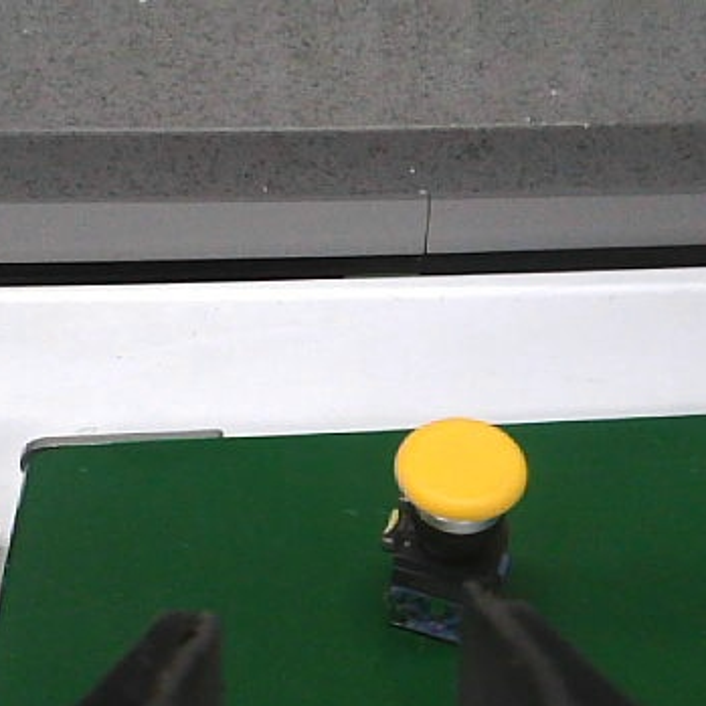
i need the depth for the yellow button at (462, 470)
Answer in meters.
~0.296 meters
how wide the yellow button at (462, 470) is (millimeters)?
~39 millimeters
